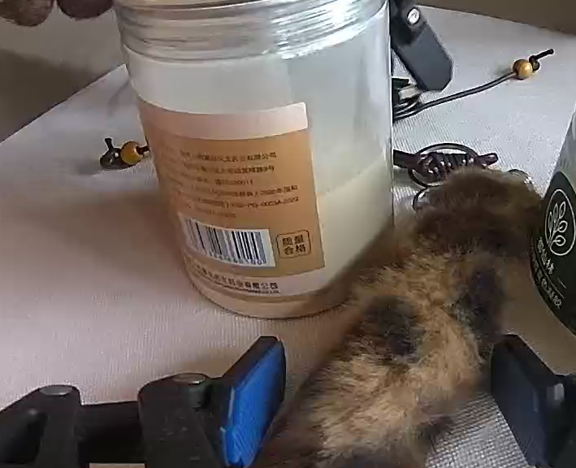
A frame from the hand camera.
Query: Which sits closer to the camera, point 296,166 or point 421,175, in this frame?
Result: point 296,166
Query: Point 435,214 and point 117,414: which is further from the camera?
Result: point 435,214
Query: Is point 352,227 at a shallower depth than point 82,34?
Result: yes
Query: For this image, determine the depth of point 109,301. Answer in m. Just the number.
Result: 0.201
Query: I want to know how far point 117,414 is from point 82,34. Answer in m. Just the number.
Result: 0.647
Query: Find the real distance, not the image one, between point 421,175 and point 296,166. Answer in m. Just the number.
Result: 0.091
